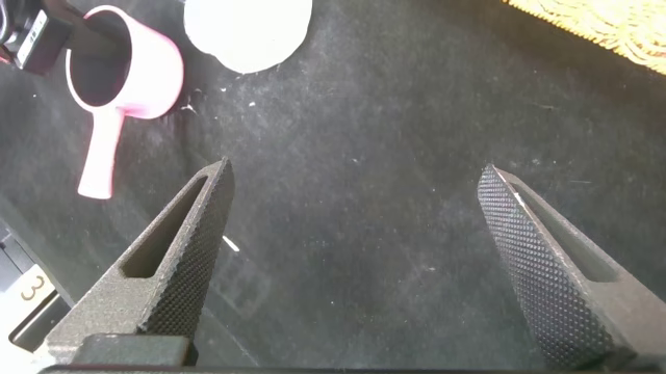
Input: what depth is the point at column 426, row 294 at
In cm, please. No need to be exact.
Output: 24 cm
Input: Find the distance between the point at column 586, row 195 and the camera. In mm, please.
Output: 203 mm
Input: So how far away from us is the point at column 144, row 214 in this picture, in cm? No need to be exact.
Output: 34 cm
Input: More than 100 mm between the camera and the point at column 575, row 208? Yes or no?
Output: yes
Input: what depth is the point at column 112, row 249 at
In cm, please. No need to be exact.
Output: 35 cm
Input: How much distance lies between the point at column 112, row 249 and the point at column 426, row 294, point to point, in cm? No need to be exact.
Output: 32 cm
